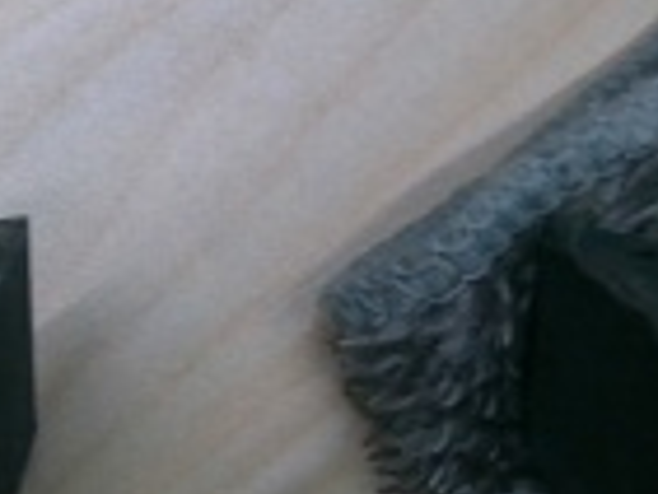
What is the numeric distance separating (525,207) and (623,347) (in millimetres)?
21

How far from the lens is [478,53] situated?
12.8cm

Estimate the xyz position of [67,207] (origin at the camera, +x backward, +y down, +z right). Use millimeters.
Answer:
(-116, -5, -31)

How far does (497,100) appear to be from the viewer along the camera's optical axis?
0.415 feet

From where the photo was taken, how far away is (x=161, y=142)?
11.9 centimetres

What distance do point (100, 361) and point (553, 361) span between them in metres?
0.049

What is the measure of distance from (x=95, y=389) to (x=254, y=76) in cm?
4.2

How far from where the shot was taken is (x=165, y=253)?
0.116m

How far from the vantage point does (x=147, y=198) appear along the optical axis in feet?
0.384

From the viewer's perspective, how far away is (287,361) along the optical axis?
11.4cm

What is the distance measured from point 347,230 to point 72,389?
3.6 centimetres

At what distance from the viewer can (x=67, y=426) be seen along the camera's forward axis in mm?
109

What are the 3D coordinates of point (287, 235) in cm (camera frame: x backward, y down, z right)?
(-11.8, -0.1, -0.5)

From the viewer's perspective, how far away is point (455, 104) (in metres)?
0.126

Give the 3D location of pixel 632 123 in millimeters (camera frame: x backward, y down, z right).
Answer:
(-105, -12, 29)

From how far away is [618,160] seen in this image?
0.103m

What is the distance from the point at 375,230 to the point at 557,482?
0.125ft

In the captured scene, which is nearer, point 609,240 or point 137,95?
point 609,240

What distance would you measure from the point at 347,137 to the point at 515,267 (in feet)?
0.105

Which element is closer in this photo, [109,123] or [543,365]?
[543,365]

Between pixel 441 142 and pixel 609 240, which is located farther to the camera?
pixel 441 142
